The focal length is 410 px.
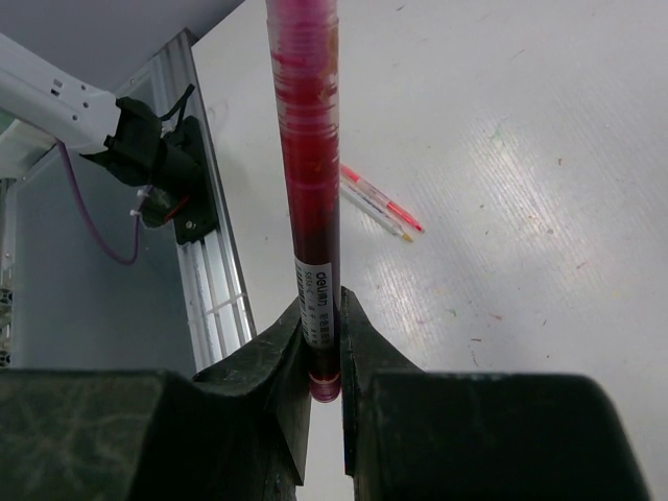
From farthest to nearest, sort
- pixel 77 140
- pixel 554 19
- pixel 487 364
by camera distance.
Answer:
pixel 77 140 → pixel 554 19 → pixel 487 364

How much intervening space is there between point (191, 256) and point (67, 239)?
33.4 centimetres

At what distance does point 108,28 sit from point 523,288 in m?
0.74

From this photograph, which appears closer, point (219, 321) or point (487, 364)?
point (487, 364)

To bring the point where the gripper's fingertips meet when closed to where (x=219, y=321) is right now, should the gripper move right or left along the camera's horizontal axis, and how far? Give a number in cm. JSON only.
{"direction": "left", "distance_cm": 14.6}

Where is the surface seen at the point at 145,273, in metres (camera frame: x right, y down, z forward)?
(-0.287, 0.037, 0.596)

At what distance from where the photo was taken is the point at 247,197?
536 mm

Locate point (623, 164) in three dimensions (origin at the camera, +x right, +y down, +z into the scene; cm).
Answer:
(23.3, -7.0, 33.7)

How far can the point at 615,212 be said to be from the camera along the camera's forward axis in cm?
33.2

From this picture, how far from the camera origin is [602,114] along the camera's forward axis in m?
0.35

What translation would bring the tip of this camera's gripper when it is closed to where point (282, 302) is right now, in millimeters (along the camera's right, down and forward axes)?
(-63, 42, 319)

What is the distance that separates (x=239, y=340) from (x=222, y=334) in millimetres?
28

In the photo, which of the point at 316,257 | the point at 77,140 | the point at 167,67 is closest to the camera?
the point at 316,257

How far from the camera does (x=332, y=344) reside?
9.3cm

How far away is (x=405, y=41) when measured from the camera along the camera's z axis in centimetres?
47.6

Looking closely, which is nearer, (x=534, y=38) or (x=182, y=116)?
(x=534, y=38)

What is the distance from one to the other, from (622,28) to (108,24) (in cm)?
71.6

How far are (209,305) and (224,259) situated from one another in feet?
0.20

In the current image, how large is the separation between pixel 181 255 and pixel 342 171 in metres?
0.26

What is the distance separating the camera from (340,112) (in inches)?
19.56

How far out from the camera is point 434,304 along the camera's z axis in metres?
0.38

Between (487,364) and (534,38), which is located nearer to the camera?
(487,364)

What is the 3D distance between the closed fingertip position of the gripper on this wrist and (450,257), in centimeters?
26.2

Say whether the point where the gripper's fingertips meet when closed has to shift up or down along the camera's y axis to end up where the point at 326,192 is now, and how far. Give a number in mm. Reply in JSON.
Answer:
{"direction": "up", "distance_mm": 28}

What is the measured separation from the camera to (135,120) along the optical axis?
1.551ft

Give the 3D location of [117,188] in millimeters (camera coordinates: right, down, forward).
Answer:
(-380, -102, 688)

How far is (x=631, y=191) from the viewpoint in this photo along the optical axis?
330mm
